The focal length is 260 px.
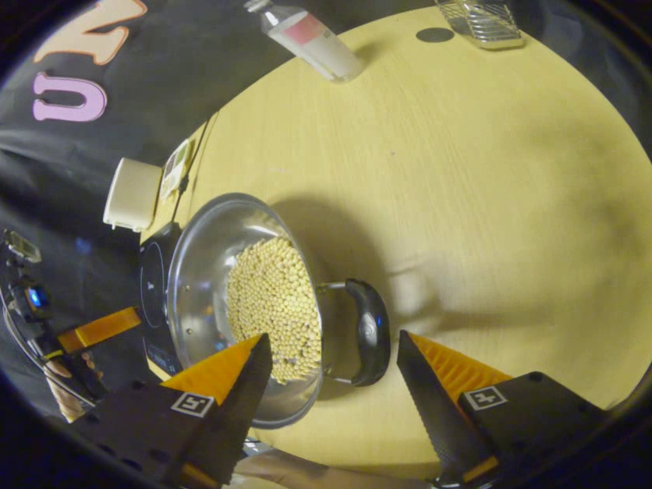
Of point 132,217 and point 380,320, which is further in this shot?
point 132,217

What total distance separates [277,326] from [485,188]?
26.7 cm

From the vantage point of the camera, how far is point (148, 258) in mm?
452

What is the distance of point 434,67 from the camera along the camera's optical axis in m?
0.20

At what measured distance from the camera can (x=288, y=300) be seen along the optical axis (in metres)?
0.27

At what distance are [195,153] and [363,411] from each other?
0.61 m

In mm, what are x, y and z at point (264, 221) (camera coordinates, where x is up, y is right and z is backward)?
(28, -66, -262)

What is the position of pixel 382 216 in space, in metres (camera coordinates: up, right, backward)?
(0.029, 0.052, -0.225)

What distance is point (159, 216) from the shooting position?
1.991 ft

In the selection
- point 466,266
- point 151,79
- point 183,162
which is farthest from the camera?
point 183,162

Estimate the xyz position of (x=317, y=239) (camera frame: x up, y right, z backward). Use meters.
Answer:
(0.006, -0.009, -0.264)

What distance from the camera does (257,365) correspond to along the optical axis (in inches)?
4.59

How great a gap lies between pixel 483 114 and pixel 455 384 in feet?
0.80

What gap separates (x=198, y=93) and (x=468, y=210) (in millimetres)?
587

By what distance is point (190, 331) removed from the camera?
299 mm

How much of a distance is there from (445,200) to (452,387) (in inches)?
6.47

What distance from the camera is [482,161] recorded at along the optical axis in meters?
0.17

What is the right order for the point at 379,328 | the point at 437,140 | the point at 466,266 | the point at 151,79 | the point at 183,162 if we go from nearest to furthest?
the point at 379,328 → the point at 466,266 → the point at 437,140 → the point at 151,79 → the point at 183,162

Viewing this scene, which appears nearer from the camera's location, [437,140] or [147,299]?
[437,140]

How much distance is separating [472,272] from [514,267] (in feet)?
0.12

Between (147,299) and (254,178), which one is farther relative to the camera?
(147,299)

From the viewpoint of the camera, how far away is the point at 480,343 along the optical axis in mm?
157

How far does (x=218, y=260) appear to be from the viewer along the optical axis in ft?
1.03
